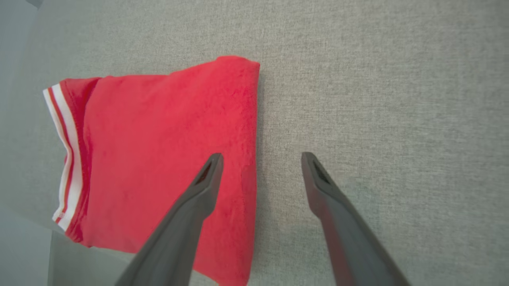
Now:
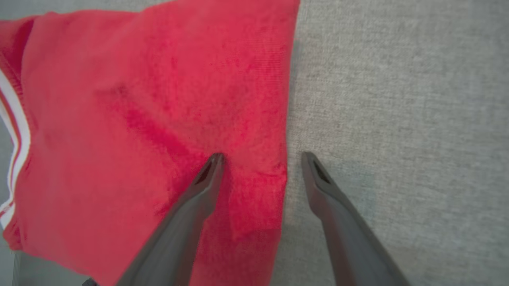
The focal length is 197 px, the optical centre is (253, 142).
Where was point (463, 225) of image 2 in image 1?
[370, 184]
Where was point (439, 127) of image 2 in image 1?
[346, 126]
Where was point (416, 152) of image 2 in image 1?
[335, 142]
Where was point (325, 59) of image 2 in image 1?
[277, 92]
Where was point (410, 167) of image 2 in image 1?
[332, 152]
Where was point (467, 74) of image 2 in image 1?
[360, 91]
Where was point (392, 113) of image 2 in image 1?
[318, 120]
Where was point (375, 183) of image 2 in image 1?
hidden
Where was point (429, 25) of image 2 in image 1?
[336, 65]
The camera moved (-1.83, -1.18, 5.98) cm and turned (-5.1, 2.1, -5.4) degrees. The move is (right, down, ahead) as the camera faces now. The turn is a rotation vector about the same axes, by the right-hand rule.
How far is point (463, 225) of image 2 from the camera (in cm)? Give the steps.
Same point in image 1: (370, 184)
Lens distortion: too large to triangulate
Estimated depth ~ 8.1 cm
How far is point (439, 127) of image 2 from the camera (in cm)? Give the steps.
Same point in image 1: (346, 126)
Lens distortion: too large to triangulate
Estimated depth ~ 8.4 cm
